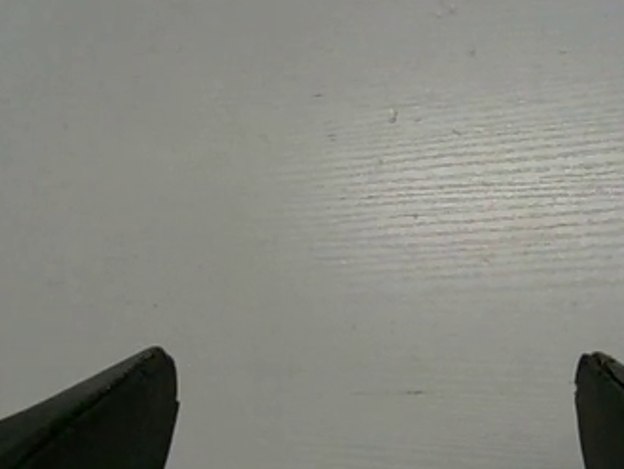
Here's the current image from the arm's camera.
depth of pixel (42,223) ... 41.3 centimeters.
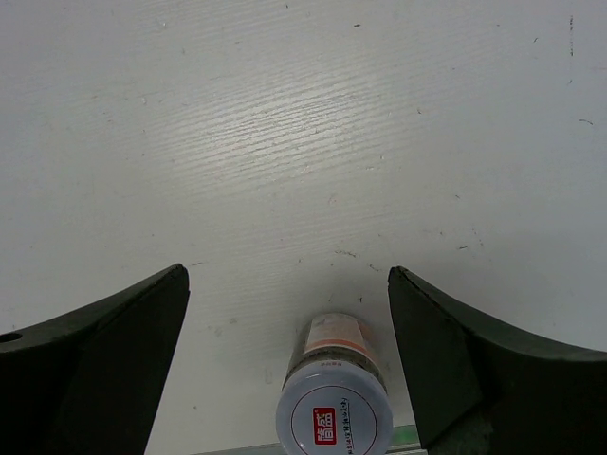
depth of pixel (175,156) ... 27.8 centimeters.
